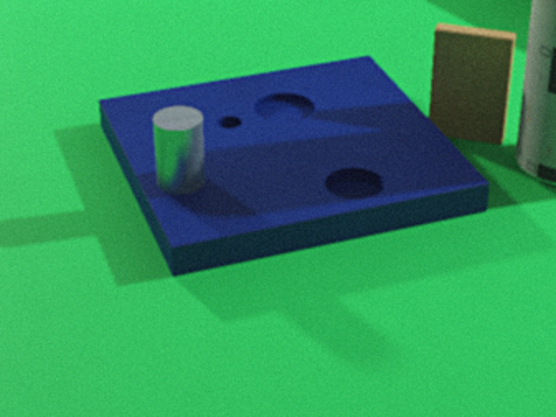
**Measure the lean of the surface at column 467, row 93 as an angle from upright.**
0 deg

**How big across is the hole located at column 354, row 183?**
3 cm

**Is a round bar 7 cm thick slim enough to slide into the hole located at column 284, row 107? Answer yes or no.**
no

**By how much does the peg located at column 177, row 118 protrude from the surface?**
3 cm

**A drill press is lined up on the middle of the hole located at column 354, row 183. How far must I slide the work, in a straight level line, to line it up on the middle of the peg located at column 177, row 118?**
8 cm

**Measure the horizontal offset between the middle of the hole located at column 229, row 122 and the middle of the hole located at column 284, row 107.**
3 cm

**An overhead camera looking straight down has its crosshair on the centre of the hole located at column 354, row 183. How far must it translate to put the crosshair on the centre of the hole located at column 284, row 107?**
8 cm

